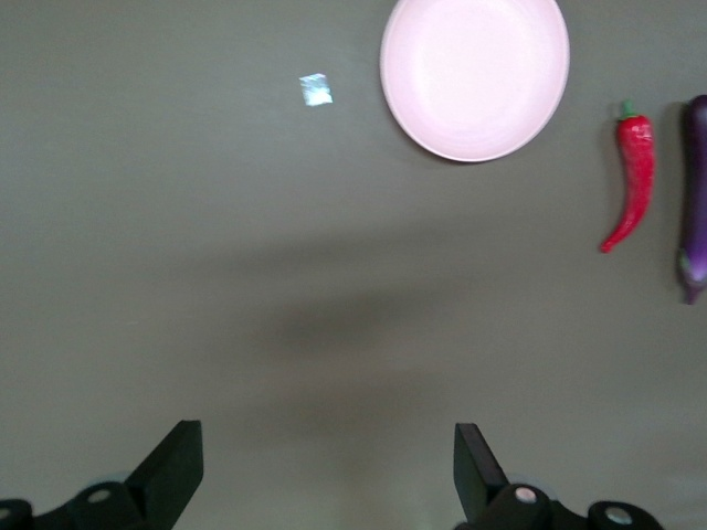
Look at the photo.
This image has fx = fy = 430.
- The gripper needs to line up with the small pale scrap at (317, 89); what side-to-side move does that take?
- left 3.3 centimeters
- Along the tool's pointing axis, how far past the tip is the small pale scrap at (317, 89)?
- around 31.6 centimeters
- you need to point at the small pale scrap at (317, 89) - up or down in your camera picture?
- up
